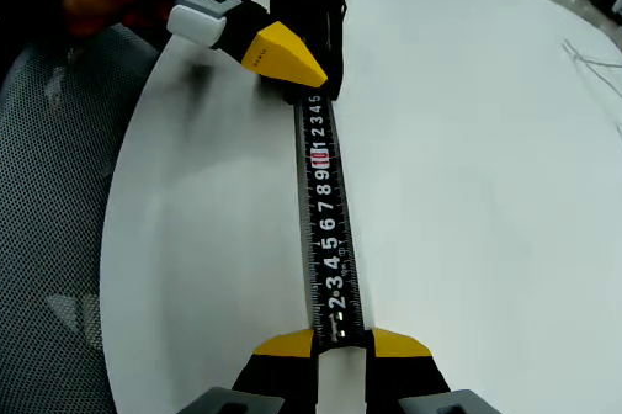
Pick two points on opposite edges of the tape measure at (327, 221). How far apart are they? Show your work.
Physical span: about 2.3 cm
Endpoints: (302, 225), (349, 219)
Apparent span = sqrt((349 - 302)^2 + (225 - 219)^2) = 47 px
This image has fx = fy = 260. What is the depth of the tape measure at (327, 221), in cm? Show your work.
Distance = focal length * physical span / apparent span = 260 * 2.3 / 47 = 12.7 cm
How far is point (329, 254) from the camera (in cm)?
11.9
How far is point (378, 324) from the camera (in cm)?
12.6
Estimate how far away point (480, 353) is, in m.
0.117
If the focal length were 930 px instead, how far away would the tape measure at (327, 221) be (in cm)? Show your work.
Distance = focal length * physical span / apparent span = 930 * 2.3 / 47 = 45.5 cm
